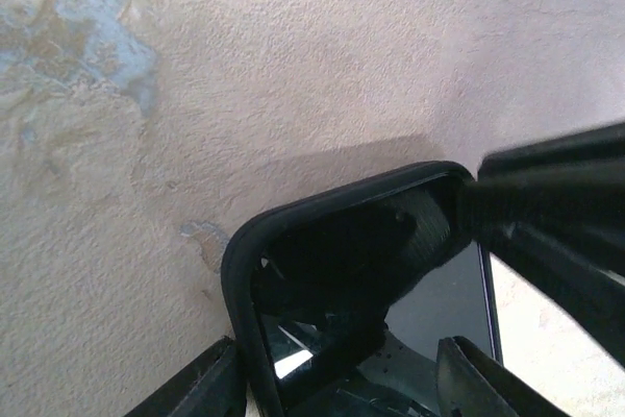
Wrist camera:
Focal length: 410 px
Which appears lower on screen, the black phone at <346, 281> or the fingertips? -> the fingertips
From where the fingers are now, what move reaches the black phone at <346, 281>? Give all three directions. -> 1 millimetre to the right; 14 millimetres up; 11 millimetres forward
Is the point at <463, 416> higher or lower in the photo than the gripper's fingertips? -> lower
